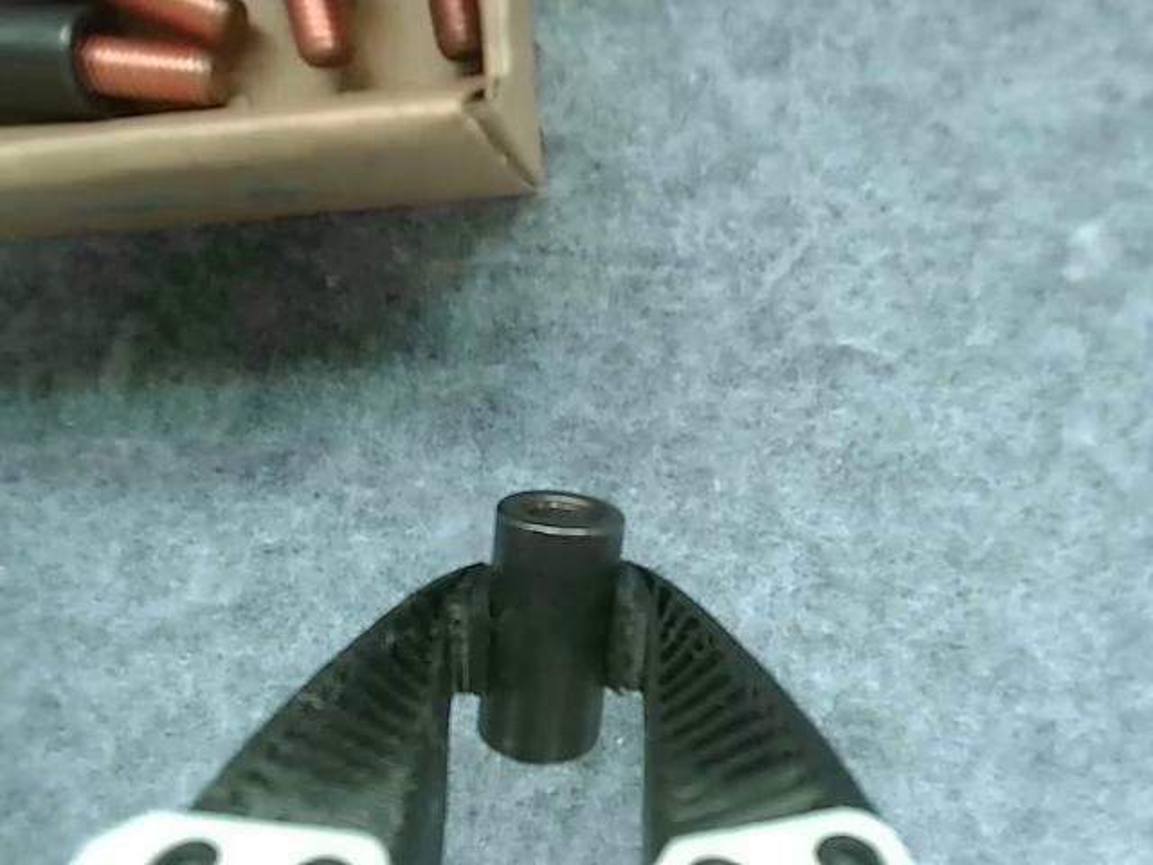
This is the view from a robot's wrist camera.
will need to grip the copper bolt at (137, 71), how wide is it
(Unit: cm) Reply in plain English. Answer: That'd be about 1.0 cm.
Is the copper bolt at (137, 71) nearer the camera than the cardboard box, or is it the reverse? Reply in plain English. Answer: The cardboard box is the nearer one.
